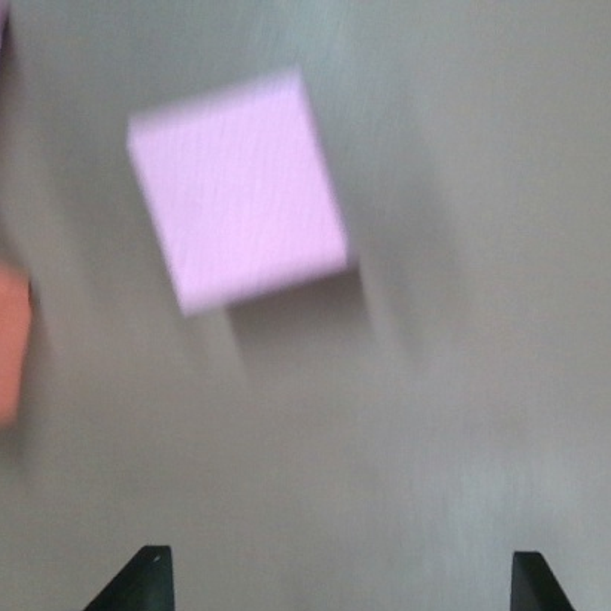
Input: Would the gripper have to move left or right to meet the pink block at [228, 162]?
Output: That's left.
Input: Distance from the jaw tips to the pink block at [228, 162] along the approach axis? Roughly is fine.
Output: 4 cm from the fingertips.
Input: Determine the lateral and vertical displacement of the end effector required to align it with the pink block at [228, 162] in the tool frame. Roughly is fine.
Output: You'd move 4 cm left and 13 cm up.
